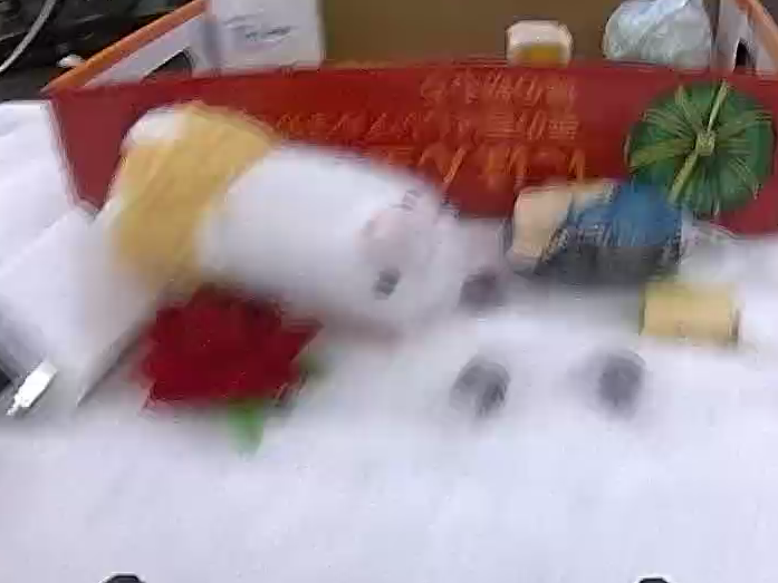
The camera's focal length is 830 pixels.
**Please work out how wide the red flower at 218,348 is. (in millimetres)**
Around 35 millimetres, I'd say.

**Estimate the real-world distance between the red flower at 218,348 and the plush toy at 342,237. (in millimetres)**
Roughly 52 millimetres.

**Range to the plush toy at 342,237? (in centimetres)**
The plush toy at 342,237 sits about 24.4 centimetres away.

